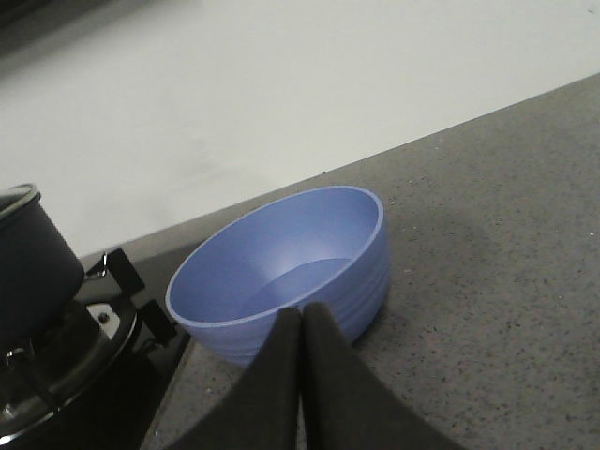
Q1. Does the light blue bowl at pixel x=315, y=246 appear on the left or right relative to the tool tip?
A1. Right

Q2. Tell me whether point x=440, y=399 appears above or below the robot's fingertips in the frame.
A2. Below

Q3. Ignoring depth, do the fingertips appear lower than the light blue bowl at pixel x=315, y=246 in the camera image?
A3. Yes

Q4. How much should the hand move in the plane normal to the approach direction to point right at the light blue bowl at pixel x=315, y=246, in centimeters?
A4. Right: 1.2 centimetres, then down: 8.0 centimetres

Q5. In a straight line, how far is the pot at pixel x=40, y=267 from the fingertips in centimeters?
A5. Around 30.2 centimetres

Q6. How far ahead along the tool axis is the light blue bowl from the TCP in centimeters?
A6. Around 23.4 centimetres

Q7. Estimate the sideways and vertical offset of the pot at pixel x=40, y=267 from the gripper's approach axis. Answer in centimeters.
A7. Left: 19.4 centimetres, then down: 8.7 centimetres

